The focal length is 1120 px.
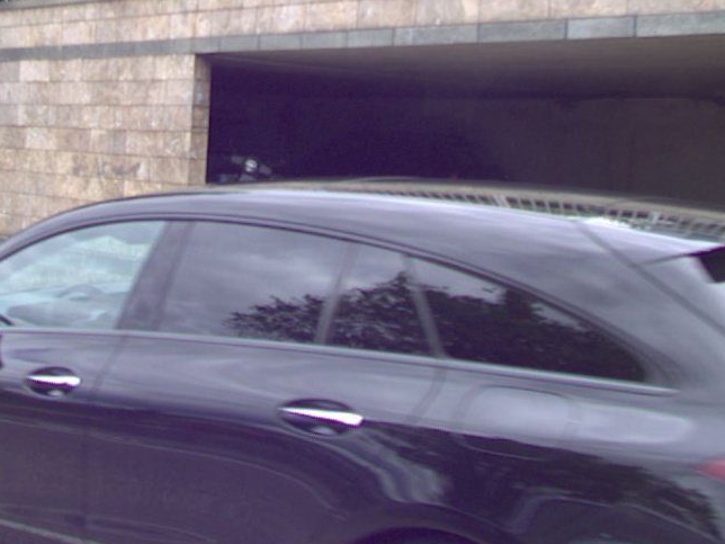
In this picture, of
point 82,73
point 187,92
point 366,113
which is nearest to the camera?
point 187,92

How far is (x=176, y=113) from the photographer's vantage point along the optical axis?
1094 centimetres

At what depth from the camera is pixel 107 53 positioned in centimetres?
1159

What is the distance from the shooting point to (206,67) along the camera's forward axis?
10.9 meters

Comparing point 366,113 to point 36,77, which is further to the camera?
point 366,113

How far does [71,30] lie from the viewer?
12006 millimetres

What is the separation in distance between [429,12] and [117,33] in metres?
3.92

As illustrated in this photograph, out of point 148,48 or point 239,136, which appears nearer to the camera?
point 148,48

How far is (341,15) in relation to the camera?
962 centimetres

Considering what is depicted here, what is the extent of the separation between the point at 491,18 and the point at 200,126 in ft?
11.3

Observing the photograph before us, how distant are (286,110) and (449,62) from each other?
8604mm

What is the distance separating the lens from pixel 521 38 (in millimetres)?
8732

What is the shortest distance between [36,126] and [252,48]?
137 inches

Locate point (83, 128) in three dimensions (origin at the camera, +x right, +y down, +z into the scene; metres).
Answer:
(-3.04, -1.50, 11.90)

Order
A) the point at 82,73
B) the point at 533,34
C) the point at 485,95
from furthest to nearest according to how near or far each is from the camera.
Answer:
the point at 485,95
the point at 82,73
the point at 533,34

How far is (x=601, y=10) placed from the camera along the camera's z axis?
8.15 metres

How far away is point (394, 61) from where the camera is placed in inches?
452

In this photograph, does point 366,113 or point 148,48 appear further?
point 366,113

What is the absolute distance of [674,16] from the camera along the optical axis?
784 cm

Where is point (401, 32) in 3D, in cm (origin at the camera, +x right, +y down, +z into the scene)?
(30, -191, 916)

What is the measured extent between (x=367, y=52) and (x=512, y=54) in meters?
1.32

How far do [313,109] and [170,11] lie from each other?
904 cm

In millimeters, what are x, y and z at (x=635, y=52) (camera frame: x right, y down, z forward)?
(2269, -1815, 9720)
